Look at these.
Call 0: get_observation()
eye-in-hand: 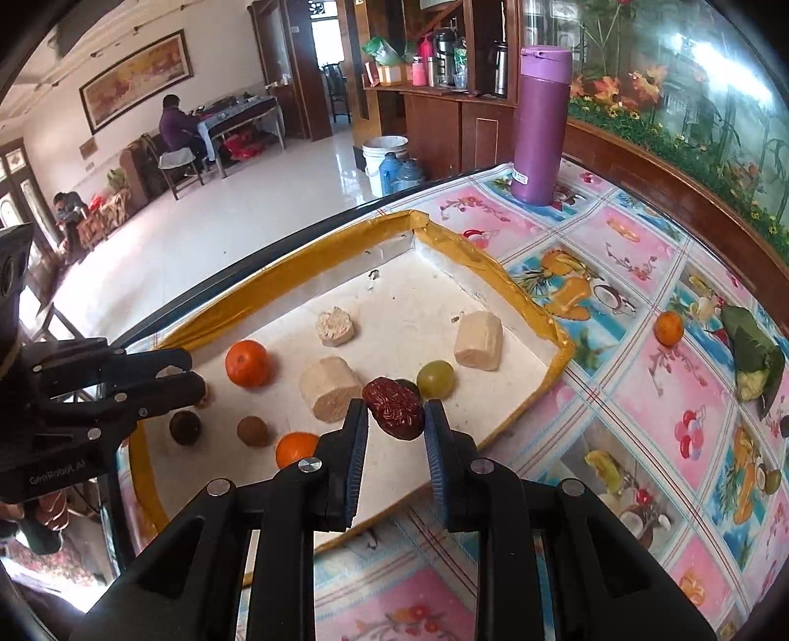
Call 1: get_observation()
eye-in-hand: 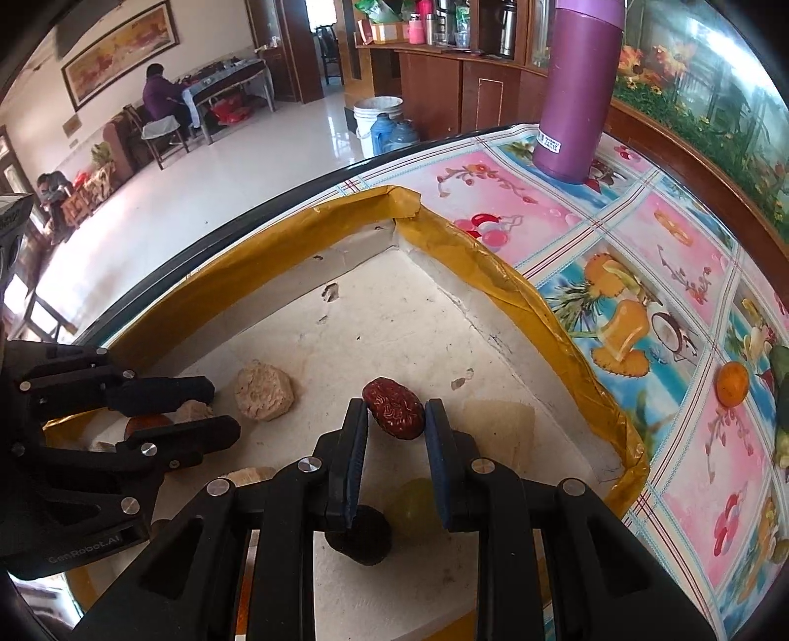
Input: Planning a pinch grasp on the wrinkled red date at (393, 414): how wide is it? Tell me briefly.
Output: The wrinkled red date at (393, 414): about 0.02 meters.
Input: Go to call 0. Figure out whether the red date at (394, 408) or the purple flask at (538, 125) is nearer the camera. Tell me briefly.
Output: The red date, by the look of it.
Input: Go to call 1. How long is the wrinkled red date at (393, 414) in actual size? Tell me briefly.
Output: Probably 0.03 meters.
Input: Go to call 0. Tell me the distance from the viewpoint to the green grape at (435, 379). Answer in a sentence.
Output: It's 0.19 meters away.
